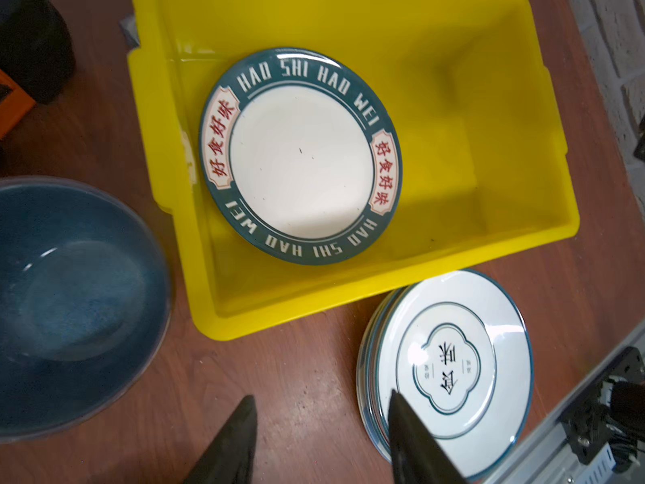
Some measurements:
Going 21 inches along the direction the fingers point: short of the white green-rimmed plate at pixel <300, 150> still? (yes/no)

no

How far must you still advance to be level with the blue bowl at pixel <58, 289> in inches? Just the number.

4.4

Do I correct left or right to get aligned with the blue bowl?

left

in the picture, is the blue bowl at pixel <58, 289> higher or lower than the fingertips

higher

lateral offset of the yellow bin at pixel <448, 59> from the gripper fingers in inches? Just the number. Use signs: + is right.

6.4

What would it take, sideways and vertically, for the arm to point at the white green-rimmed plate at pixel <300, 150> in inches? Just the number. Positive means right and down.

[-0.8, -2.0]

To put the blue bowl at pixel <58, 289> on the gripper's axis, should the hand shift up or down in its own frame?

down

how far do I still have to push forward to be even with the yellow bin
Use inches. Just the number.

13.7

